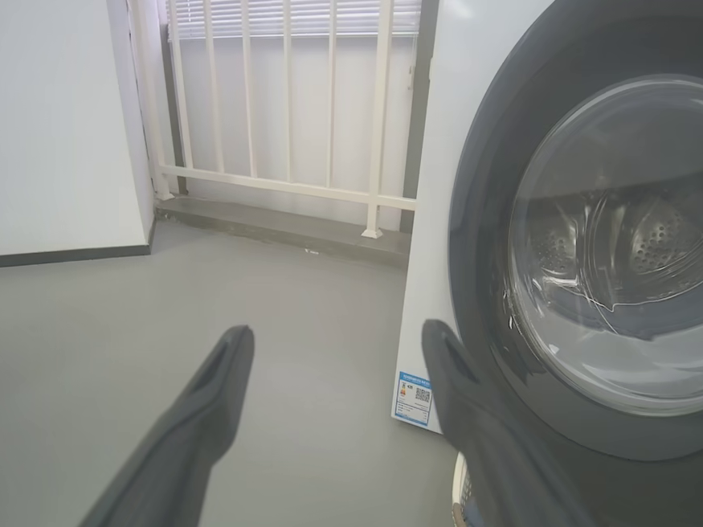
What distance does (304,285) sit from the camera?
1.256 metres

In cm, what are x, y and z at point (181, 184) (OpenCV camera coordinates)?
(-78.1, -36.3, 182.2)

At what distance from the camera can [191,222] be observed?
5.641 ft

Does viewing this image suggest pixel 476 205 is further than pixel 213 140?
No

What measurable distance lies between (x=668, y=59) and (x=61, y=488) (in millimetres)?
986

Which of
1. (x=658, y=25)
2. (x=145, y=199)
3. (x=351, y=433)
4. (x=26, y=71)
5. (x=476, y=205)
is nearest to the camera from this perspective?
(x=658, y=25)

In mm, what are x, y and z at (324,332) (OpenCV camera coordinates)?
(-71, 178, 1020)

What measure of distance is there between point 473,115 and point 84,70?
119.8 centimetres

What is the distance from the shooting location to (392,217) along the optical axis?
1.458 m

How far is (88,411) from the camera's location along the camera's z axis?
762 millimetres

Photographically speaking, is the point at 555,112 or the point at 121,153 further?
the point at 121,153

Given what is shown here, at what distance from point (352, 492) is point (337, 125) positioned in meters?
1.122

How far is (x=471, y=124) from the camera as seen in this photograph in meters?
0.485

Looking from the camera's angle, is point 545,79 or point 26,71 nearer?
point 545,79

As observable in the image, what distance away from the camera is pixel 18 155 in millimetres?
1188

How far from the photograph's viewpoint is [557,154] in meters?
0.480

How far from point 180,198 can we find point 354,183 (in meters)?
0.897

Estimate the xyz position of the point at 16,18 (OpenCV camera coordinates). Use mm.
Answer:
(-928, -679, 1044)

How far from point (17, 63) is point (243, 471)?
1275mm

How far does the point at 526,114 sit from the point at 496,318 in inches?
10.44

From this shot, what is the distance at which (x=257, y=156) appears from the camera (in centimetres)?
154.5

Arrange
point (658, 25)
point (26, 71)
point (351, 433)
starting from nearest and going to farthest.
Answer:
point (658, 25), point (351, 433), point (26, 71)

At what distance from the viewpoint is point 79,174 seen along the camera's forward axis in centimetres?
125.5
